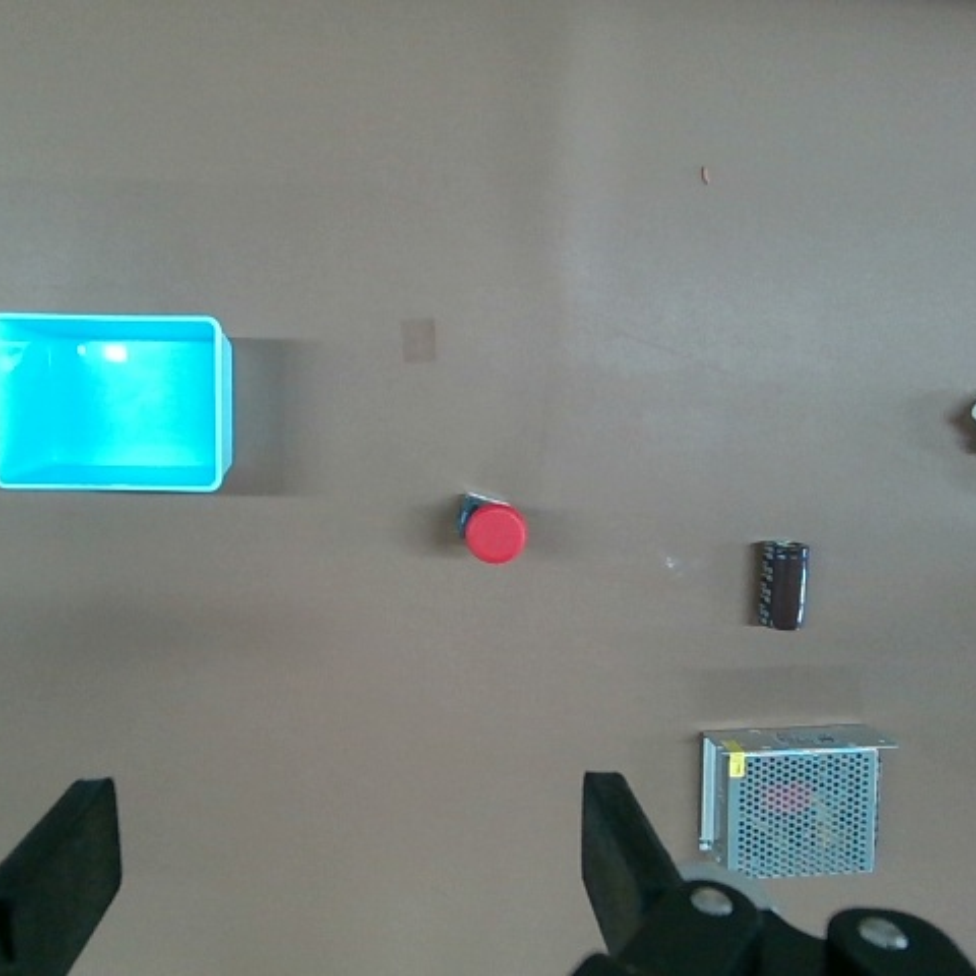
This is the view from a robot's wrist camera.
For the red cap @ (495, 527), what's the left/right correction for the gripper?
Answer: Looks like 67 mm right.
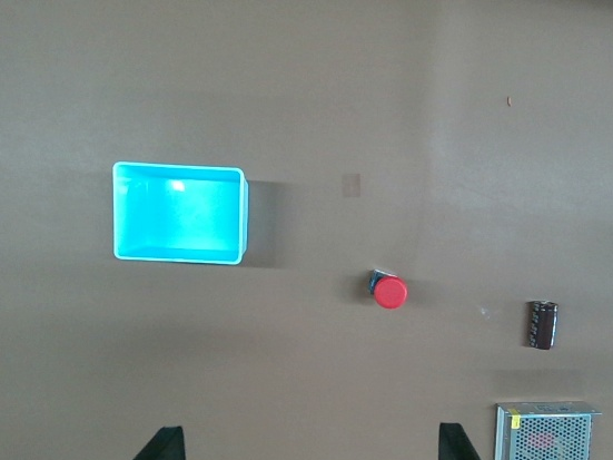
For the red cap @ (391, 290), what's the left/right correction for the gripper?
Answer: Looks like 67 mm right.
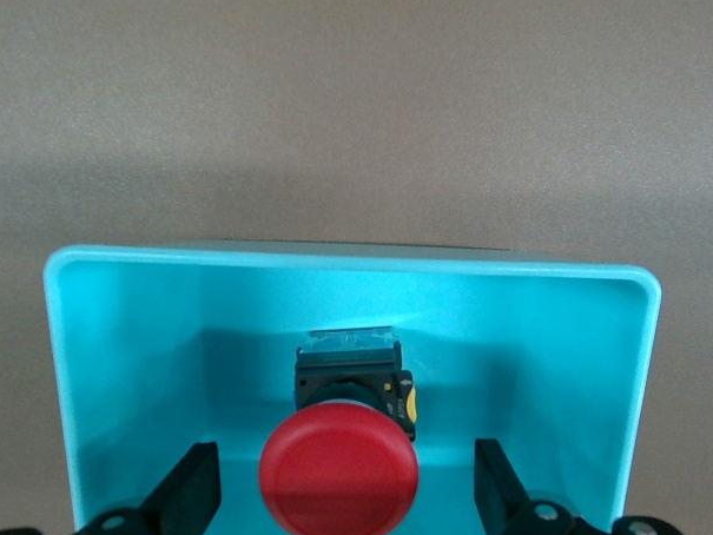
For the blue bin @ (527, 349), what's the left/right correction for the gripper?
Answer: Looks like 67 mm right.
